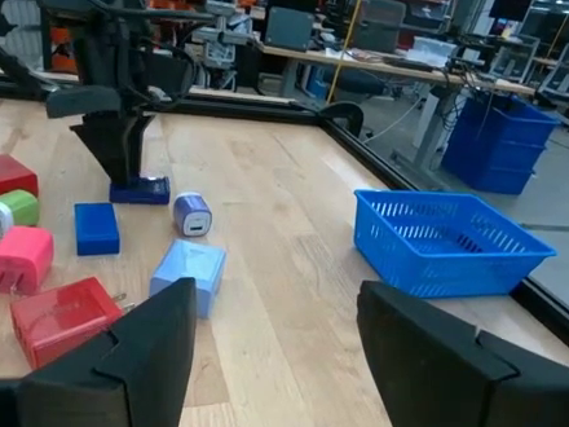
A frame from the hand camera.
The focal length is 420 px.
If the gripper moved sideways into the green charger @ (x=9, y=208), which side of the gripper, left or right, would lead into the contact, as the camera sees it? left
If you widened the canvas to add room next to the green charger @ (x=9, y=208) on the side away from the blue block @ (x=194, y=260), which edge would you extend, left or right? left
